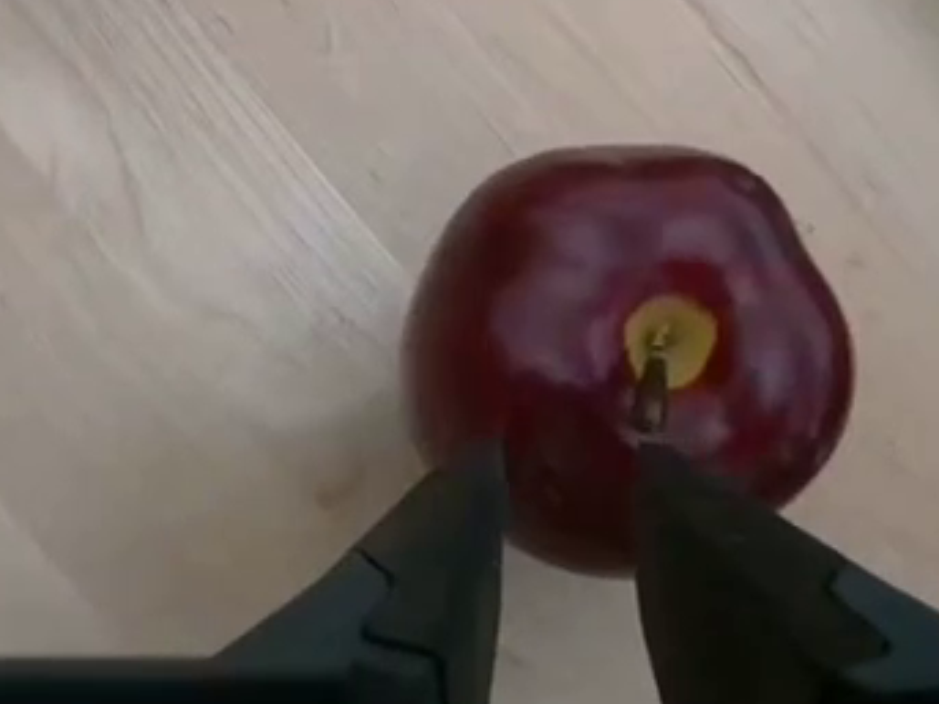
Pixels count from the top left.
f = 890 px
shift to point the fingers at the dark red apple = 0.7 centimetres right, then 0.9 centimetres up
remaining TCP advance to the dark red apple = 1.8 centimetres
